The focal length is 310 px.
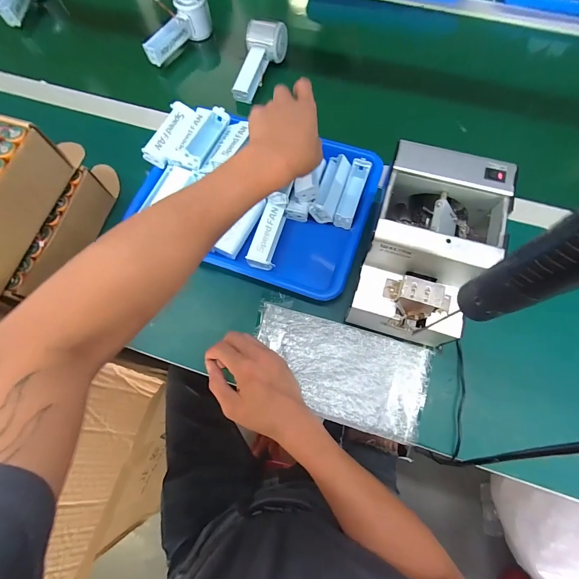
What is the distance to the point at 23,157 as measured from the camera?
1.203 feet

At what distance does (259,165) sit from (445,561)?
1.492 ft

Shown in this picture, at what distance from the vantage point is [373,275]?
1.192 feet

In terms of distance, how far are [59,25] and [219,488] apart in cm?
103.1

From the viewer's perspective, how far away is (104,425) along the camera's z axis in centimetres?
39.8

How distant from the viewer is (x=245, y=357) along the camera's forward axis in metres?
0.350

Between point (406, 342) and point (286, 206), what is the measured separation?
0.832ft

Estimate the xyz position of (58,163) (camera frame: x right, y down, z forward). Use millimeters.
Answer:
(-288, -157, 409)

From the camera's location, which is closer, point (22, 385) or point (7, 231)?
point (22, 385)

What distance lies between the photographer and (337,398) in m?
0.391

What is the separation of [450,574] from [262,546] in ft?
0.654

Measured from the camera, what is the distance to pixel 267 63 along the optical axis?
575 mm

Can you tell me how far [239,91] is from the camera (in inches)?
21.82

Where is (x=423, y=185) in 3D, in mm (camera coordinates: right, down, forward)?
(146, -111, 338)

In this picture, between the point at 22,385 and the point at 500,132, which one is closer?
the point at 22,385

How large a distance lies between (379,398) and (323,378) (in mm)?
74

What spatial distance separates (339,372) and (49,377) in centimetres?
30.1

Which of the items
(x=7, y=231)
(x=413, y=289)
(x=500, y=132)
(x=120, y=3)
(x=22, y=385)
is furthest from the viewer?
(x=120, y=3)

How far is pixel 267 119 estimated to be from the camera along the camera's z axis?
33.3cm

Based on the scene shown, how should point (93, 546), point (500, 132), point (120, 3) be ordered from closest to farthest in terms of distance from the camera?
point (500, 132) → point (93, 546) → point (120, 3)

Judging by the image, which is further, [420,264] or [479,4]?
[479,4]

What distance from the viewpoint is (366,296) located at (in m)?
0.356

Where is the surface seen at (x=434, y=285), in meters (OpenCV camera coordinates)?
(0.155, -0.004, 0.328)
